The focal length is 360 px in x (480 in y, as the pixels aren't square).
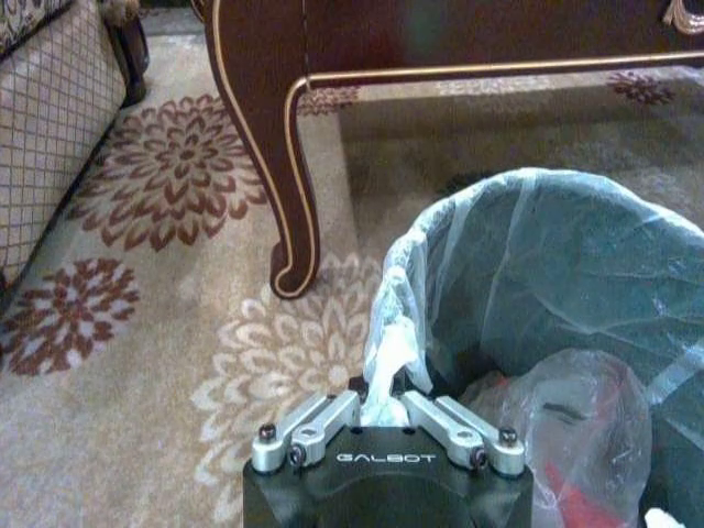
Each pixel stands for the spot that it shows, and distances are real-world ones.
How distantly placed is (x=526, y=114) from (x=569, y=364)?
1058mm

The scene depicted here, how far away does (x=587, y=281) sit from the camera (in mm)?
253

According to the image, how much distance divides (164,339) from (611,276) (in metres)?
0.66

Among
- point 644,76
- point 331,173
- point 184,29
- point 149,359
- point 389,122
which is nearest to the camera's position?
point 149,359

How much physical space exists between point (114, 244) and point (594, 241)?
876 millimetres

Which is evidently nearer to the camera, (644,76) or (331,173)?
(331,173)

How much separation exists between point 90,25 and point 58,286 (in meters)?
0.52

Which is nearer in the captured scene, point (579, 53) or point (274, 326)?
point (579, 53)

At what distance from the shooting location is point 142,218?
2.736 feet

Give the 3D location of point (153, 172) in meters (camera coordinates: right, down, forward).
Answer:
(-0.528, -0.184, 0.936)

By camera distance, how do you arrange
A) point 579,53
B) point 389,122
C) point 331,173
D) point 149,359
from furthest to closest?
point 389,122 > point 331,173 > point 149,359 > point 579,53

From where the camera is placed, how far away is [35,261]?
0.75 meters

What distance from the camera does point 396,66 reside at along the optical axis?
1.628 ft

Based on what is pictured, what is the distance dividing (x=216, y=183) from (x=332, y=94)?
19.26 inches

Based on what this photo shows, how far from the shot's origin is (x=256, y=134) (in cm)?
51.5

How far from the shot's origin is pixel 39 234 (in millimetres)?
714

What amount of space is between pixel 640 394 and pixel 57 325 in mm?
852

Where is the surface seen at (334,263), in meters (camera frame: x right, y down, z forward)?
(-0.042, -0.004, 0.756)

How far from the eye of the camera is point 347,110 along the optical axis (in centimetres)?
114.0

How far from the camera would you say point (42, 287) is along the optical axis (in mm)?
707

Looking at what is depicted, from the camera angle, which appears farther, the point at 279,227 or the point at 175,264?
the point at 175,264

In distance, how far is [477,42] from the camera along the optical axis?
0.49 meters

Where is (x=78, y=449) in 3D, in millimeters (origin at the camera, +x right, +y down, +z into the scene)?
(-412, 206, 531)
